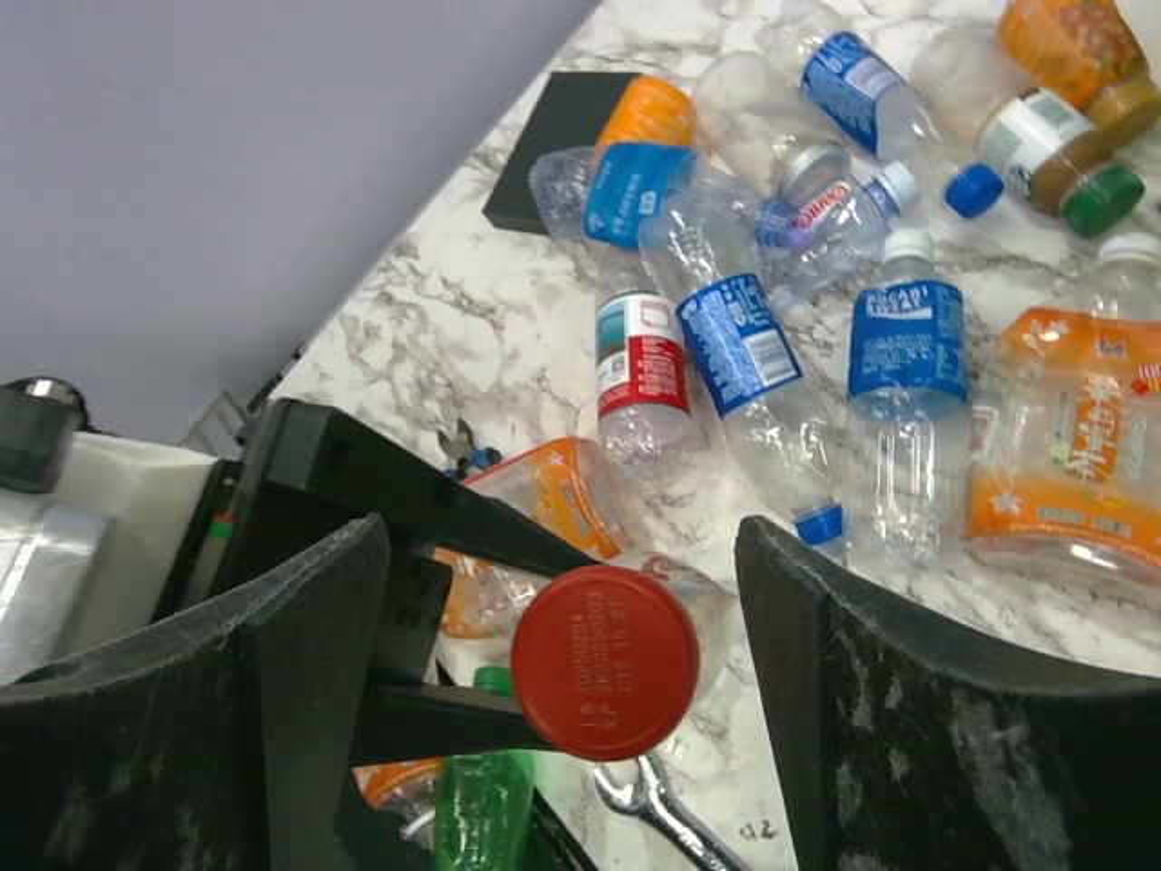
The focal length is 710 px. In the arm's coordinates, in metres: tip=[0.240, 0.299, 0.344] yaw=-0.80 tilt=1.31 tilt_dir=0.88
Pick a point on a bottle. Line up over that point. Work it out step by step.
Bottle: pixel (1049, 153)
Spot straight below the gripper: (794, 678)
Error right in the picture ≈ 0.195 m
Error up in the picture ≈ 0.285 m
Picture right, in the arm's axes = (cos(yaw), sin(yaw)) = (cos(-0.80), sin(-0.80)) = (0.697, -0.717)
Picture up, in the arm's axes = (-sin(yaw), cos(yaw)) = (0.717, 0.697)
Move = error right * picture right + error up * picture up = 0.195 * (0.697, -0.717) + 0.285 * (0.717, 0.697) = (0.340, 0.059) m
Goal = tip + move = (0.240, 0.299) + (0.340, 0.059) = (0.580, 0.358) m
Distance to move = sqrt(0.340^2 + 0.059^2) = 0.345 m
Lined up to begin with (within 0.02 m)? 0.345 >= 0.02, so no
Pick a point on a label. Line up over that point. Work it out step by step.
Label: pixel (735, 340)
Spot straight below the gripper: (794, 678)
Error right in the picture ≈ 0.000 m
Error up in the picture ≈ 0.188 m
Picture right, in the arm's axes = (cos(yaw), sin(yaw)) = (cos(-0.80), sin(-0.80)) = (0.697, -0.717)
Picture up, in the arm's axes = (-sin(yaw), cos(yaw)) = (0.717, 0.697)
Move = error right * picture right + error up * picture up = 0.000 * (0.697, -0.717) + 0.188 * (0.717, 0.697) = (0.135, 0.131) m
Goal = tip + move = (0.240, 0.299) + (0.135, 0.131) = (0.375, 0.430) m
Distance to move = sqrt(0.135^2 + 0.131^2) = 0.188 m
Lined up to begin with (within 0.02 m)? 0.188 >= 0.02, so no
